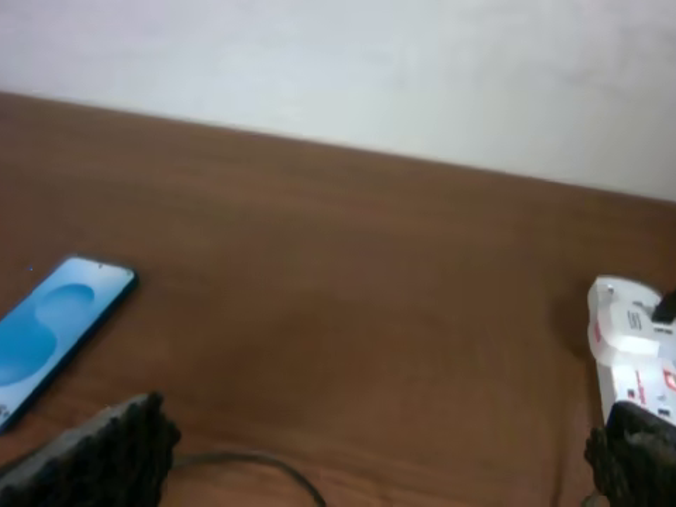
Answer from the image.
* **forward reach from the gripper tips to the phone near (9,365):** 20.3 cm
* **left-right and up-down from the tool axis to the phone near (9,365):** 29.0 cm left and 15.0 cm down
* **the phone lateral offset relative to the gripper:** 29.0 cm left
